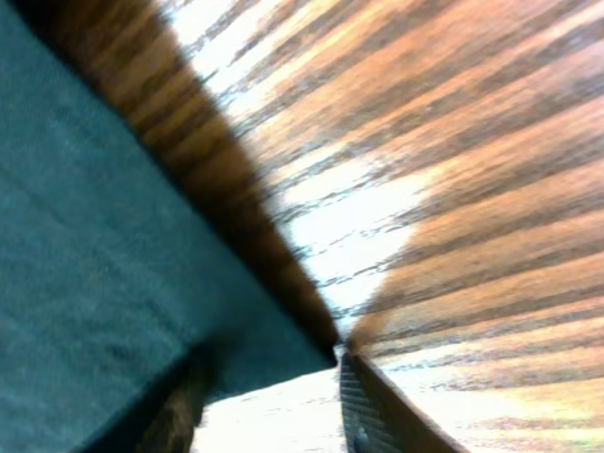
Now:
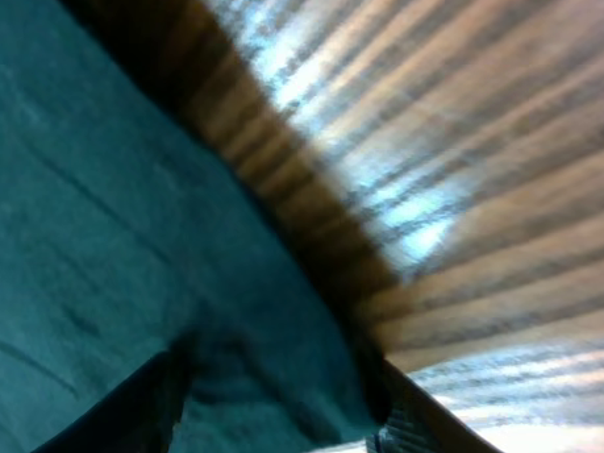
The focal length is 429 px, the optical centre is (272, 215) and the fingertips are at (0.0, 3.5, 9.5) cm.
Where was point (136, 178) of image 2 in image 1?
[28, 133]
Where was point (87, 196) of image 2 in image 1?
out of view
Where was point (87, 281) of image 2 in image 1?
out of view
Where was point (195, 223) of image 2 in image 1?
[96, 187]
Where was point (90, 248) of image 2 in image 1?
out of view
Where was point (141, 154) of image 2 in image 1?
[33, 106]
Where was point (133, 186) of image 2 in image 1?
[25, 141]
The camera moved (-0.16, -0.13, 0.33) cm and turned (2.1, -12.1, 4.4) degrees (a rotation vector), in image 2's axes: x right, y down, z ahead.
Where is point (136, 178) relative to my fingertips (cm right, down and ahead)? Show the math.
In image 1: (28, 133)
Lens distortion: small
With the camera's turn undone = (28, 133) rotated by (-2.1, 12.1, -4.4) degrees = (133, 170)
Shift in y = 170 - 178 = -8 px, too small to triangulate
Estimated depth ~ 7.9 cm
Right of the camera = (x - centre x) * depth / focal length = (136 - 272) * 7.9 / 429 = -2.5 cm
Down from the camera = (y - centre y) * depth / focal length = (178 - 215) * 7.9 / 429 = -0.7 cm
Offset = (right, down, depth) - fingertips = (-2.5, -0.7, 7.9) - (0.0, 3.5, 9.5) = (-2.5, -4.2, -1.6) cm
If I closed now, would that point be between the fingertips? no
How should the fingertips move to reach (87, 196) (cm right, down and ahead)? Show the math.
In image 1: out of view, so can't triangulate
Estimated depth ~ 8.6 cm
Right of the camera = (x - centre x) * depth / focal length = (87 - 272) * 8.6 / 429 = -3.7 cm
Down from the camera = (y - centre y) * depth / focal length = (196 - 215) * 8.6 / 429 = -0.4 cm
Offset = (right, down, depth) - fingertips = (-3.7, -0.4, 8.6) - (0.0, 3.5, 9.5) = (-3.7, -3.9, -0.9) cm
If I closed now, would that point be between the fingertips? no
